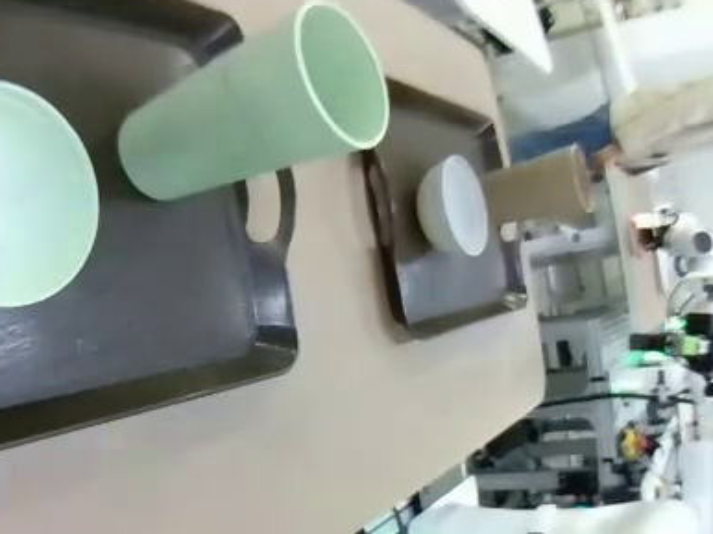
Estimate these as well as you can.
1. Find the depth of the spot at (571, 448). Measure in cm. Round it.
Somewhere near 250 cm.
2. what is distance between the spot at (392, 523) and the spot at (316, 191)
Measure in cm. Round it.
They're about 54 cm apart.
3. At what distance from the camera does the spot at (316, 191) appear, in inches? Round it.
I'd estimate 25 in.
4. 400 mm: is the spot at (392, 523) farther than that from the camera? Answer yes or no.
yes
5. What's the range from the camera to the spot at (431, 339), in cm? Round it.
Maybe 74 cm.
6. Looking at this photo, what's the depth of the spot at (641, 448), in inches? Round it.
It's roughly 94 in from the lens.
